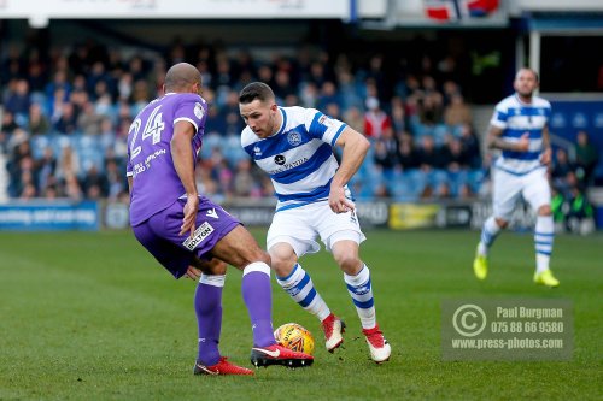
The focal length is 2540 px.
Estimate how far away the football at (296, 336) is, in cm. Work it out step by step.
Endpoints: (274, 331), (314, 348)
Actual span: about 30.8 cm
Apparent span = sqrt((314 - 274)^2 + (348 - 331)^2) = 43 px
Depth = focal length * actual span / apparent span = 2540 * 30.8 / 43 = 1819.3 cm
